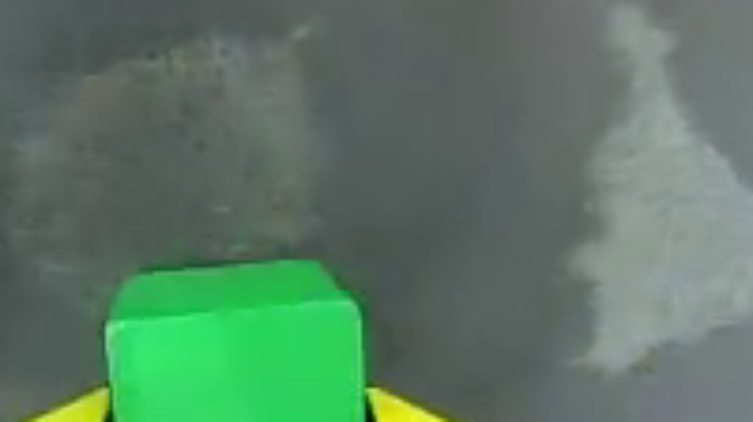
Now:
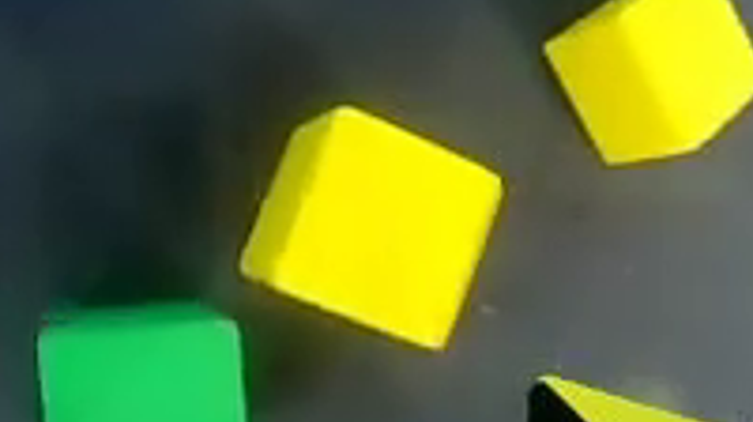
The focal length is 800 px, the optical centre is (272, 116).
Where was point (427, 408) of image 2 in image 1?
out of view
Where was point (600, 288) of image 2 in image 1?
out of view
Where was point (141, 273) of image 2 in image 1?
out of view
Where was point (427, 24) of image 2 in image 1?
out of view
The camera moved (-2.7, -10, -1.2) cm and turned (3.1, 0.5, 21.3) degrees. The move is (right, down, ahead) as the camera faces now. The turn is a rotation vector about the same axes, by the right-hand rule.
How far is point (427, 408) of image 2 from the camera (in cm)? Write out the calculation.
Same point in image 1: out of view, so can't triangulate
Depth ~ 13.8 cm
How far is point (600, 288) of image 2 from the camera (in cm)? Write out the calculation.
Same point in image 1: out of view, so can't triangulate
Depth ~ 14.8 cm
